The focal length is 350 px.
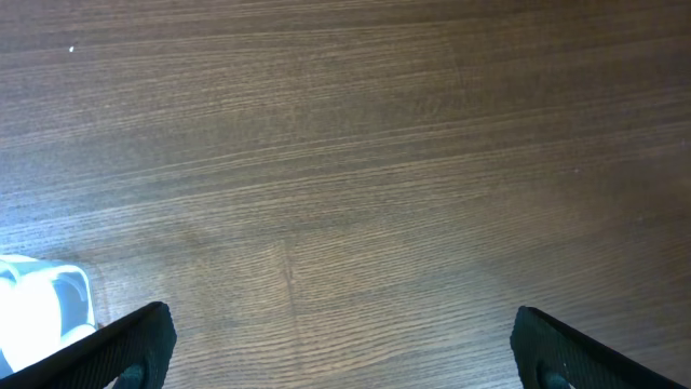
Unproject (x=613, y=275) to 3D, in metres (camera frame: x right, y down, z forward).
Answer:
(0.219, 0.066, 0.280)

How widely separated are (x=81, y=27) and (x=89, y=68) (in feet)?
0.117

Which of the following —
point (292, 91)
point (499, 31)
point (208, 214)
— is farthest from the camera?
point (499, 31)

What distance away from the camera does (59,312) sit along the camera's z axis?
0.225m

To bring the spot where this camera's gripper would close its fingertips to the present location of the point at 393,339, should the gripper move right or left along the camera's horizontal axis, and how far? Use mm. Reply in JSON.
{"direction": "right", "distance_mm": 38}

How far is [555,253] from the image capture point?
27.8cm

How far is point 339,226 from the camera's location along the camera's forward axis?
26.6 centimetres

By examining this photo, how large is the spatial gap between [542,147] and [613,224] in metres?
0.086

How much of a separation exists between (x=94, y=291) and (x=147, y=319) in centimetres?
20.7

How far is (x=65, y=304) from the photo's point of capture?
0.228 meters

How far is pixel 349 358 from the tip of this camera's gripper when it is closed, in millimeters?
177

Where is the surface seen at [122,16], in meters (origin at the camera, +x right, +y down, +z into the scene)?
(-0.175, -0.141, 0.277)

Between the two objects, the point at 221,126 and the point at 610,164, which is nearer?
the point at 221,126

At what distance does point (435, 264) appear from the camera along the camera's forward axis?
0.268m

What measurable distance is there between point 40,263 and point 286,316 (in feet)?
0.566

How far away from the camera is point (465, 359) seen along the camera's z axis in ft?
0.847

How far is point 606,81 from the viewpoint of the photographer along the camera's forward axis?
0.309 meters

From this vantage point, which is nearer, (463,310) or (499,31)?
(463,310)

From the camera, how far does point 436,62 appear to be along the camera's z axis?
0.296 m

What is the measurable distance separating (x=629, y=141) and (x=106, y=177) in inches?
16.82

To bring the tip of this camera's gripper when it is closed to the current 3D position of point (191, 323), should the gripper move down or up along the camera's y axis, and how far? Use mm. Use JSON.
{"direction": "down", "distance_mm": 57}

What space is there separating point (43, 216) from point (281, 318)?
0.604ft

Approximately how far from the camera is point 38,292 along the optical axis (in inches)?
8.82

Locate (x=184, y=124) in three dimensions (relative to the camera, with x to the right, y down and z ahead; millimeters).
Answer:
(-121, -52, 267)

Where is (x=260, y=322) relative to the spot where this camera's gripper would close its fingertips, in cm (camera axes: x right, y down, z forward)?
(-5.8, 5.7, 15.4)

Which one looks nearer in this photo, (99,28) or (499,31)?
(99,28)

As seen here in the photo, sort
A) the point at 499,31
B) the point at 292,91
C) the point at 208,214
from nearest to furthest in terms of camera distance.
the point at 208,214, the point at 292,91, the point at 499,31
